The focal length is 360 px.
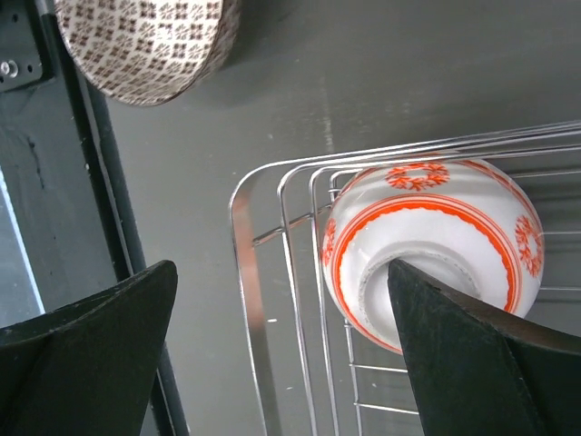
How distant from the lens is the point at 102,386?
0.302 feet

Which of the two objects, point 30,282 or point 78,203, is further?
point 30,282

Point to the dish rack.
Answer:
(253, 318)

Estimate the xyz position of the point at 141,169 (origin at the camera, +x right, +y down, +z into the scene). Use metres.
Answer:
(-0.125, -0.043, 0.296)

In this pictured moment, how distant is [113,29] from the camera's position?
0.735 ft

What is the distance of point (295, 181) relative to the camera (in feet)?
0.808

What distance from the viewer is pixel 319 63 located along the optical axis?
22.1 cm

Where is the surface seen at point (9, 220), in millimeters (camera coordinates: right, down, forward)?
(-297, -1, 372)

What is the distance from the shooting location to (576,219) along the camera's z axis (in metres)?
0.190

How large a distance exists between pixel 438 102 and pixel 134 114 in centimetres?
22.7

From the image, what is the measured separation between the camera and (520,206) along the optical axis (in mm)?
154

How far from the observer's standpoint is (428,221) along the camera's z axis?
14.8cm

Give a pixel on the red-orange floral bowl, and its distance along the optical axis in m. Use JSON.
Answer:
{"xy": [431, 245], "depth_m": 0.143}

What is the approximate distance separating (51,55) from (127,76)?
0.450ft

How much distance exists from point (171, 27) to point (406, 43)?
0.489 feet

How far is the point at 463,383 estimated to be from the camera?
85 mm

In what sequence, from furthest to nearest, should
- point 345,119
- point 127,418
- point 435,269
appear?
point 345,119, point 435,269, point 127,418

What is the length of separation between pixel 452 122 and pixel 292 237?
0.416ft

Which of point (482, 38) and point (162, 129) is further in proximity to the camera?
point (162, 129)
